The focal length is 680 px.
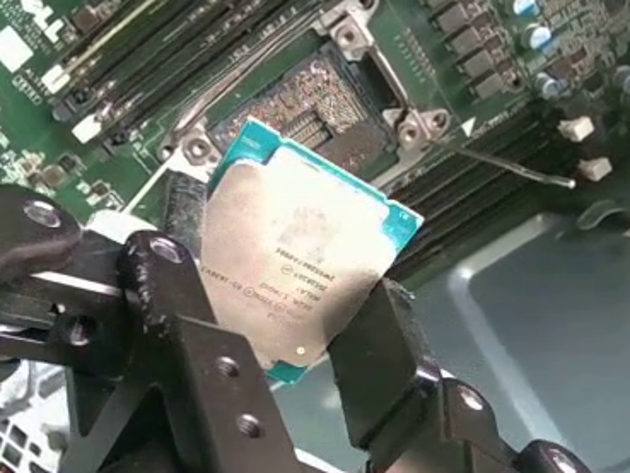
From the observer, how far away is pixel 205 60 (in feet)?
0.85

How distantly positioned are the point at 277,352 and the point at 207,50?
144 mm

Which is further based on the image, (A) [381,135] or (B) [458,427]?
(A) [381,135]

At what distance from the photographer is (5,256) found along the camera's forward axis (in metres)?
0.09

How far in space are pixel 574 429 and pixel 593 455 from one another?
13 millimetres

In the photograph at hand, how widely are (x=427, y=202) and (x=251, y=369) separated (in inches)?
8.75

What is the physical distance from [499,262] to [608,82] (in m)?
0.08

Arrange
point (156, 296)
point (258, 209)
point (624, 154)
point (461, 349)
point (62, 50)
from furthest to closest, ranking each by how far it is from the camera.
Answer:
point (624, 154) > point (461, 349) > point (62, 50) > point (258, 209) > point (156, 296)

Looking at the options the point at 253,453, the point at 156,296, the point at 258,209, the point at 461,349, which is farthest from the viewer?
the point at 461,349

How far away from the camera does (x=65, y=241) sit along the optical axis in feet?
0.32

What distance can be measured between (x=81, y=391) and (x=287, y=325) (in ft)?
0.19

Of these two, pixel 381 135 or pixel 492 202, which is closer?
pixel 381 135

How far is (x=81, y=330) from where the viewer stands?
0.10 meters

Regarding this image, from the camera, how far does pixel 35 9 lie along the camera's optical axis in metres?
0.24

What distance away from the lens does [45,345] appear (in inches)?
3.85

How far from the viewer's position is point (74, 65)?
0.793 feet

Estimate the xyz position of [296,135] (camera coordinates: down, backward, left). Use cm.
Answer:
(-4.0, -27.7, 0.8)

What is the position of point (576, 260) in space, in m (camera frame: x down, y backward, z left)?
(0.010, -0.282, -0.103)

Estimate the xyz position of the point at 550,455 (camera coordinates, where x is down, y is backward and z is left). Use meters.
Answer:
(0.037, -0.115, -0.039)

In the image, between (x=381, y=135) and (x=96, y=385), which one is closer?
(x=96, y=385)

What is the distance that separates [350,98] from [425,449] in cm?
18.6

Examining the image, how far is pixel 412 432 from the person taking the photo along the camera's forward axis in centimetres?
11.8

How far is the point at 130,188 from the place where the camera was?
0.916ft
